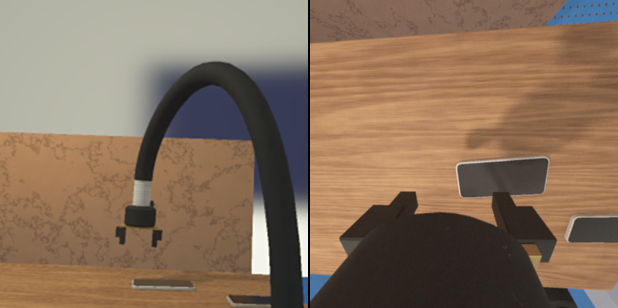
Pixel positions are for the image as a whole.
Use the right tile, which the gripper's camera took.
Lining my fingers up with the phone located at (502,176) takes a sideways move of 2.9in to the right.
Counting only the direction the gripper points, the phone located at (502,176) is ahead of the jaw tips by 3.2in.
